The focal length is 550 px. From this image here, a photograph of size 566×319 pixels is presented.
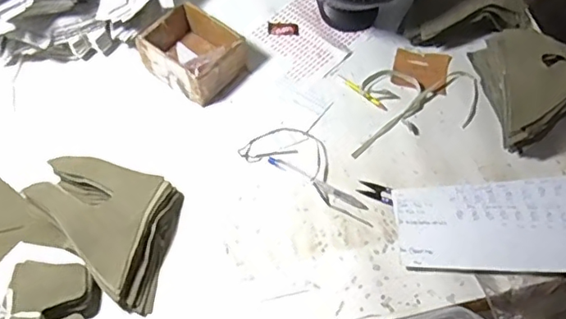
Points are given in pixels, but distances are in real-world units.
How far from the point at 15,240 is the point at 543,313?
32.29 inches

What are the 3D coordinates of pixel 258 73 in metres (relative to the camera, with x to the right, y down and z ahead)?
(-0.035, -0.130, 0.845)

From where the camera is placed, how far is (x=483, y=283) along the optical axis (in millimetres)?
639

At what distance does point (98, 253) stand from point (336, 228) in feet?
0.929

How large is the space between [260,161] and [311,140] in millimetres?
77

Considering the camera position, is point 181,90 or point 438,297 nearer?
point 438,297

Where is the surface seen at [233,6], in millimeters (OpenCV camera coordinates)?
(-82, -258, 947)

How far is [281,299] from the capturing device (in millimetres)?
645

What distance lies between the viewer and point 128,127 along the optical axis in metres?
0.814

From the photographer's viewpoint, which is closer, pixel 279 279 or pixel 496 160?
pixel 279 279

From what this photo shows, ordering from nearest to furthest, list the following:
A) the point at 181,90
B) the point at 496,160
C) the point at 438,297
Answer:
the point at 438,297, the point at 496,160, the point at 181,90

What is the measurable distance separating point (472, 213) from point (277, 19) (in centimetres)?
44.8

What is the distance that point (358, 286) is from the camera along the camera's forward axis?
2.107 ft

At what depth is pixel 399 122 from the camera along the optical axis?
0.773 metres

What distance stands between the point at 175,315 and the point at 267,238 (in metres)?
0.140

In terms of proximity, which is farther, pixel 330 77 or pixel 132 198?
pixel 330 77

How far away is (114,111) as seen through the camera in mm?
831

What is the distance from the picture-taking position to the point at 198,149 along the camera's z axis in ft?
2.547

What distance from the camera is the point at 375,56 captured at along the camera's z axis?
33.74 inches

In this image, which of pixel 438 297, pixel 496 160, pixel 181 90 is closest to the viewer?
pixel 438 297

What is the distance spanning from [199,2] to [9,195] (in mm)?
435

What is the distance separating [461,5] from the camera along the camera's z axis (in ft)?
2.737

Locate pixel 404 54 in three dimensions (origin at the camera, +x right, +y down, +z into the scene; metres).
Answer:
(0.192, -0.164, 0.853)
